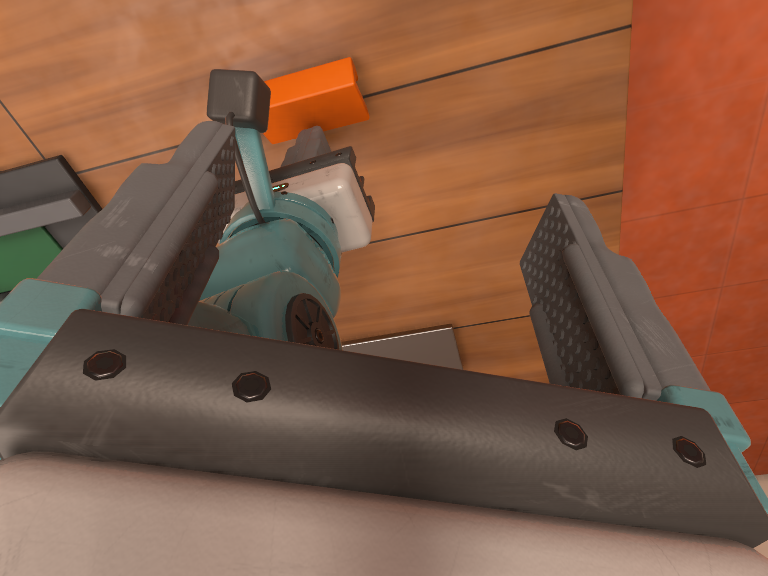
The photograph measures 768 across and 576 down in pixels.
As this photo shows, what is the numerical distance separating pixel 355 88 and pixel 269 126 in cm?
8.1

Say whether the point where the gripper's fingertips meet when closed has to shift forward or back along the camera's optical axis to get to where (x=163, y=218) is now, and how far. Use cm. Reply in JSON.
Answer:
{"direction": "back", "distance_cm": 5.2}

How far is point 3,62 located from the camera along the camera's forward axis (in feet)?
1.26

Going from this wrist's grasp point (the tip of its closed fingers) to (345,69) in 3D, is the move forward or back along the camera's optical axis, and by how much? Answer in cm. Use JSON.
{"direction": "forward", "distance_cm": 21.5}

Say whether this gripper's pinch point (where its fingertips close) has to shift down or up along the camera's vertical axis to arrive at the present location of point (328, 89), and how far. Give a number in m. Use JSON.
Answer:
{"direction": "up", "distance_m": 0.122}

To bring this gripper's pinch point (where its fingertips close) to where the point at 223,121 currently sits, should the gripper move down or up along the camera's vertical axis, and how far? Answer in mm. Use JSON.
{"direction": "up", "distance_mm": 53}

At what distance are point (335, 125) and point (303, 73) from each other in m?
0.05

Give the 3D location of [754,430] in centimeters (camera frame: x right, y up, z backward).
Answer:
(155.8, -59.9, -203.9)

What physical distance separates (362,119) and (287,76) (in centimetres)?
6.7

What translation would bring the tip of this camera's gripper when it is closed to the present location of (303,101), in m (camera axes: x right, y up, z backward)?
(-0.064, 0.116, -0.222)

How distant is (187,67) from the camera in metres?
0.38

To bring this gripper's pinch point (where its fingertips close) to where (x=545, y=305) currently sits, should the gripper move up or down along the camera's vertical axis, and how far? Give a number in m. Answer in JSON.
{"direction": "down", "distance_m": 0.032}

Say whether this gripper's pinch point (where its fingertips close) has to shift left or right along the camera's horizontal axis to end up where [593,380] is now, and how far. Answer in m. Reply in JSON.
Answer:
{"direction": "right", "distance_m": 0.045}

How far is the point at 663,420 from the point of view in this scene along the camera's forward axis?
2.82 inches

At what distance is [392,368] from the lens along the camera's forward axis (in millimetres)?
68

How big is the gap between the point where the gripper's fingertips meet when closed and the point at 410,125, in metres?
0.28

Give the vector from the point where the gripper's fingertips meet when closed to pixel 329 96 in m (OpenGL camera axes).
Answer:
(-0.044, 0.119, -0.220)

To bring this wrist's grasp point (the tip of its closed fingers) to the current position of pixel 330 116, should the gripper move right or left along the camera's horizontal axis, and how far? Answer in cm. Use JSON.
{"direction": "left", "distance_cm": 4.6}

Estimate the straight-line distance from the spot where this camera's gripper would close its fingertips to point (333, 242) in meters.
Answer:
0.13

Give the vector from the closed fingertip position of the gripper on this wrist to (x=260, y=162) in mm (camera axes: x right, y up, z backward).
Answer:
(-66, 37, -98)
